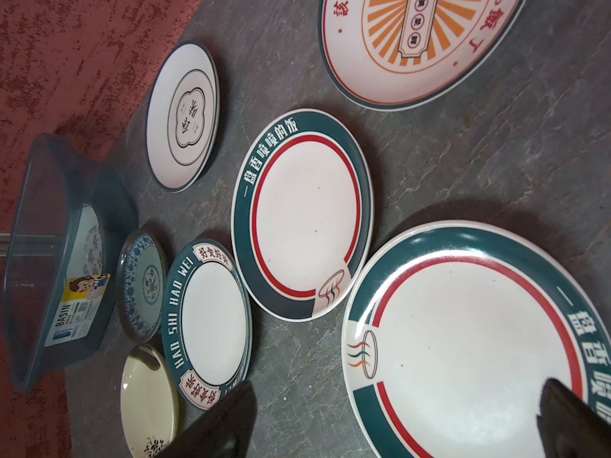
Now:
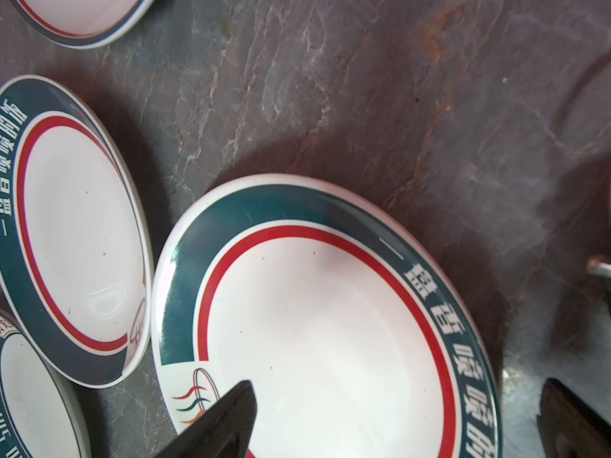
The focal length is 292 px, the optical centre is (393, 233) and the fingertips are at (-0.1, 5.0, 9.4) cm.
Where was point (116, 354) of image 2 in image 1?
[302, 301]
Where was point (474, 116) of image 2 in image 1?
out of view
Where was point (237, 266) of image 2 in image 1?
[427, 271]
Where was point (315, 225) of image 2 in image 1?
[505, 264]
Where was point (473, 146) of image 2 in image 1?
out of view
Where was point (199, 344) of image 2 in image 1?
[376, 314]
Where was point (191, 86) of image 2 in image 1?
[426, 146]
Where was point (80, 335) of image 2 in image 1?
[273, 279]
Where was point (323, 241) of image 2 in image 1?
[505, 276]
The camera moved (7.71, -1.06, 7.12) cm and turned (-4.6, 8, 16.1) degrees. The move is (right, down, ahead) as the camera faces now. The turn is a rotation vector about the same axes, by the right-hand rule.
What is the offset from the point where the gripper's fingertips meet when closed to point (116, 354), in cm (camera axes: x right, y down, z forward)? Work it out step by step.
Match in image 1: (302, 301)
Lens distortion: small
Corrected for the turn = (302, 301) rotated by (4.6, -8, -16.1) degrees = (278, 309)
Parallax in x = 278 - 116 = 162 px
Pixels from centre = 278 - 393 = -115 px
Depth = (focal length · move right - pixels from centre · move ahead) / parallax = (292 · 7.71 - (-115) · 7.12) / 162 = (2251.32 - (-818.8)) / 162 = 3070.12 / 162 = 19.0 cm
Right of the camera ≈ -18.1 cm
Down from the camera ≈ 7.4 cm
From the fingertips = (right, down, depth) - fingertips = (-18.1, 7.4, 19.0) - (-0.1, 5.0, 9.4) = (-18.0, 2.4, 9.6) cm
Between the fingers? no
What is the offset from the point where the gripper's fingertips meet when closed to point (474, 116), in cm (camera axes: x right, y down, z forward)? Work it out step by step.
Match in image 1: out of view, so can't triangulate
Depth ≈ 10.4 cm
Right of the camera ≈ 2.9 cm
Down from the camera ≈ -3.9 cm
From the fingertips = (right, down, depth) - fingertips = (2.9, -3.9, 10.4) - (-0.1, 5.0, 9.4) = (3.0, -8.9, 1.0) cm
Between the fingers? no
